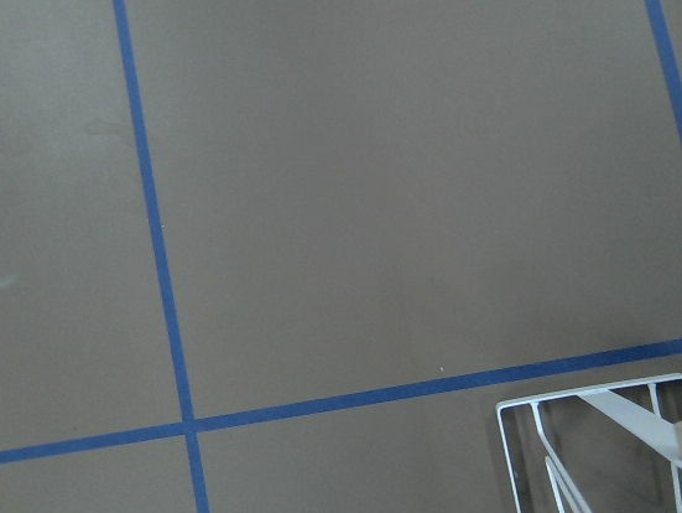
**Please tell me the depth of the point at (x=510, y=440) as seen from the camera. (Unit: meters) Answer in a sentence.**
The point at (x=510, y=440) lies at roughly 0.41 m from the camera.

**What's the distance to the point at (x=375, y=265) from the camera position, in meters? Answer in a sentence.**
From where the picture was taken, the point at (x=375, y=265) is about 0.44 m away.

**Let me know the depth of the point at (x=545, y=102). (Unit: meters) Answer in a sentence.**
The depth of the point at (x=545, y=102) is 0.42 m.

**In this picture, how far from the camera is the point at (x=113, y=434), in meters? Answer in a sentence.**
Relative to the camera, the point at (x=113, y=434) sits at a depth of 0.46 m.

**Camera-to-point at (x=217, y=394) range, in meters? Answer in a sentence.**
Relative to the camera, the point at (x=217, y=394) sits at a depth of 0.45 m.

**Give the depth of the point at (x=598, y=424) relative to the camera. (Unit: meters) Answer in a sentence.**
The point at (x=598, y=424) sits 0.40 m from the camera.

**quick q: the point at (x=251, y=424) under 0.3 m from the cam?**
no

